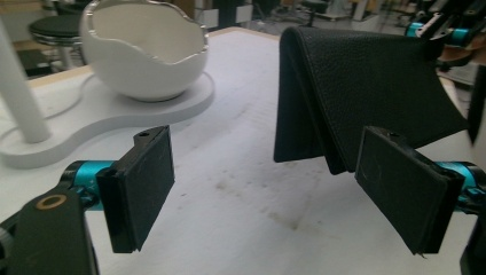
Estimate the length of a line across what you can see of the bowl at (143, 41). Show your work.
Physical size ~ 12.4 cm
Edges: (84, 50), (206, 50)
Size in pixels = 206 - 84 = 122 px
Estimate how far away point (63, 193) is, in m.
0.066
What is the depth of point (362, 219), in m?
0.203
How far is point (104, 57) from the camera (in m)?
0.239
